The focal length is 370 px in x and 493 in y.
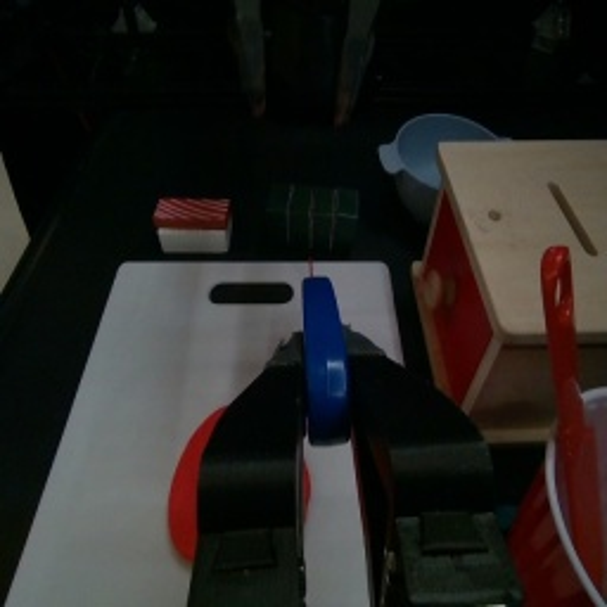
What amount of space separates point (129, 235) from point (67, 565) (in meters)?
0.27

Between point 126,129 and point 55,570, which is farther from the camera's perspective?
point 126,129

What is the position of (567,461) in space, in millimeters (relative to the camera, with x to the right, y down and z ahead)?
(123, 55, 172)

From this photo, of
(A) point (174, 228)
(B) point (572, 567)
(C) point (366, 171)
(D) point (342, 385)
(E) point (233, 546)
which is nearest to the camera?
(E) point (233, 546)

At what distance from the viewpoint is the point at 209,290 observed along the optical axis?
1.255 feet

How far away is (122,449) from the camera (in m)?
0.29

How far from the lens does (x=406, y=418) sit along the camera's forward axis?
0.270 ft

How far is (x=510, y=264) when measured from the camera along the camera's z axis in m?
0.23

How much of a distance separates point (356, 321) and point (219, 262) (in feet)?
0.52

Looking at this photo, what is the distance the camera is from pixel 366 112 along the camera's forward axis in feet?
1.98

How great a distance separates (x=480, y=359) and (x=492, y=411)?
38mm

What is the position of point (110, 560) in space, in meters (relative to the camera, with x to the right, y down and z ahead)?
(-0.127, 0.127, 0.243)

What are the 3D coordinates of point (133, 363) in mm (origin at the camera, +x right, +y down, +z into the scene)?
(-151, 40, 332)

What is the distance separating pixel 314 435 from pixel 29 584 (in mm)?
244

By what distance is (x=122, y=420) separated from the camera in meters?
0.30

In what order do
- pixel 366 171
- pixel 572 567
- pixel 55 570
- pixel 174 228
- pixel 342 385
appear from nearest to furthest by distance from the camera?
pixel 342 385 < pixel 572 567 < pixel 55 570 < pixel 174 228 < pixel 366 171

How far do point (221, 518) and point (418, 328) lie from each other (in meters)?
0.31

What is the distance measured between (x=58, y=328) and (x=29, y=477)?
0.387ft

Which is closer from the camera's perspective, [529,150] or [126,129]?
[529,150]

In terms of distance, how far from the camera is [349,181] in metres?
0.49

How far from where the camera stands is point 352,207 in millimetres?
390

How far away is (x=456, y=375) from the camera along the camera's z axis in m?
0.30

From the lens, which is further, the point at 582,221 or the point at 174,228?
the point at 174,228
